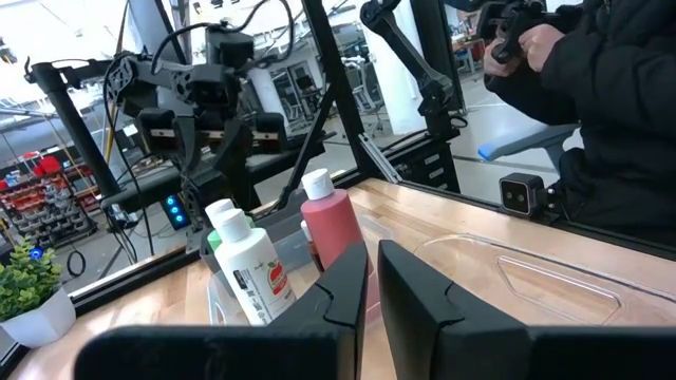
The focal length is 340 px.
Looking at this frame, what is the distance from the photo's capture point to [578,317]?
0.29m

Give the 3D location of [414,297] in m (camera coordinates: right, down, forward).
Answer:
(0.015, 0.021, 0.070)

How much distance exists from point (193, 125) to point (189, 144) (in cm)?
2.8

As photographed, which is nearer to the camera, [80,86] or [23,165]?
[80,86]

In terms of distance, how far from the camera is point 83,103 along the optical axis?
1053mm

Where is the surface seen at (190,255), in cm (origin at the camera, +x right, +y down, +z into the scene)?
(-32.4, 13.5, 73.4)

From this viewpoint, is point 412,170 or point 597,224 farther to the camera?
point 412,170

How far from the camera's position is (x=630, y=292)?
291 millimetres

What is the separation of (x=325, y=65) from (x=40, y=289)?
0.69 m

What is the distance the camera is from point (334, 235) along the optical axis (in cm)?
33.2

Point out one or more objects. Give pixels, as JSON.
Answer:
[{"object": "person", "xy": [602, 95]}]

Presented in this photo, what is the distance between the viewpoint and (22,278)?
55.7cm

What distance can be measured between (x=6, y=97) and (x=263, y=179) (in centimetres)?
389.3

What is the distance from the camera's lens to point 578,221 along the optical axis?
1.357ft

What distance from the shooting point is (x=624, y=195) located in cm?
41.6

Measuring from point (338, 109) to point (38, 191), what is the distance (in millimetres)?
4268

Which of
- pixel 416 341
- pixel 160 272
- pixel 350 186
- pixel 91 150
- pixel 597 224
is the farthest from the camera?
pixel 91 150

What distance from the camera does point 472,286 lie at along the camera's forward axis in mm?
366
